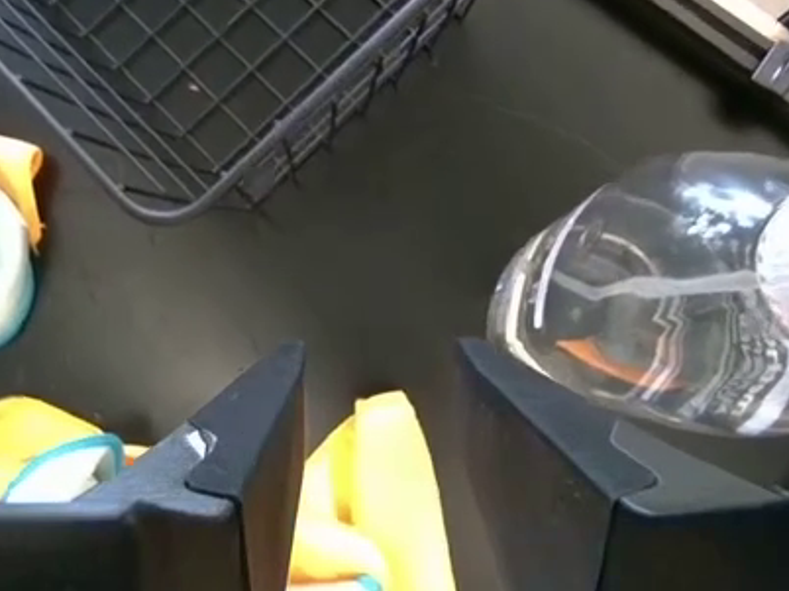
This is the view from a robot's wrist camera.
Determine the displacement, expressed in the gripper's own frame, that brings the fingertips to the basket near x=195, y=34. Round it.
It's 9cm to the left, 5cm up and 29cm forward in the gripper's frame.
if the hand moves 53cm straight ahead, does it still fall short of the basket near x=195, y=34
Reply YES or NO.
NO.
